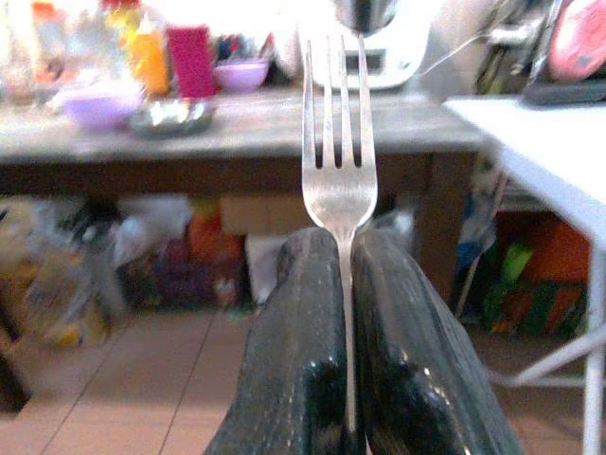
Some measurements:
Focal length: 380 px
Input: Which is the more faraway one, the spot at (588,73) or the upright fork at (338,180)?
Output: The spot at (588,73)
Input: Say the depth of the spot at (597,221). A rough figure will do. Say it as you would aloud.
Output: Thirty-six centimetres
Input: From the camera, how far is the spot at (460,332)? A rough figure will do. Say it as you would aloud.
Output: Seven centimetres
